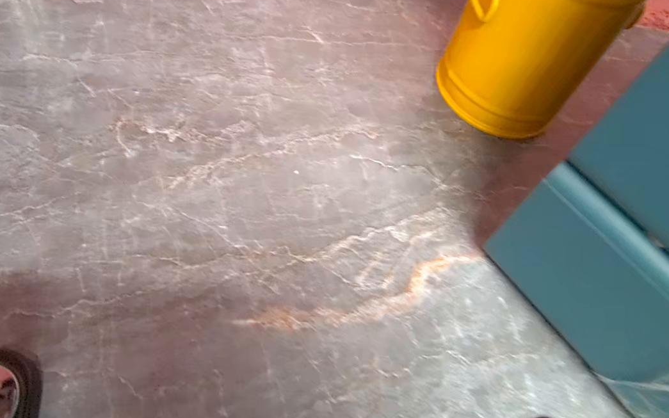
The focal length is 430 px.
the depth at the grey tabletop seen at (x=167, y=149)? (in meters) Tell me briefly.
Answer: The depth is 0.249 meters.
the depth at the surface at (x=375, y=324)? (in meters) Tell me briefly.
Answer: The depth is 0.219 meters.
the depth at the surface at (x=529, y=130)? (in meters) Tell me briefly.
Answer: The depth is 0.304 meters.
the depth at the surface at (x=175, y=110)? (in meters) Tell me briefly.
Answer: The depth is 0.265 meters.
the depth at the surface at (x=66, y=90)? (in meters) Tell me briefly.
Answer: The depth is 0.257 meters.
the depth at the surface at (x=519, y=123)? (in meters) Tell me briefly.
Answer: The depth is 0.298 meters.
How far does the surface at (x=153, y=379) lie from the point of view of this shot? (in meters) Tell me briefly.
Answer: That's 0.185 meters.
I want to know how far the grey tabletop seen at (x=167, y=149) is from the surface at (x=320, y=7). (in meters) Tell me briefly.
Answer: Looks like 0.181 meters.
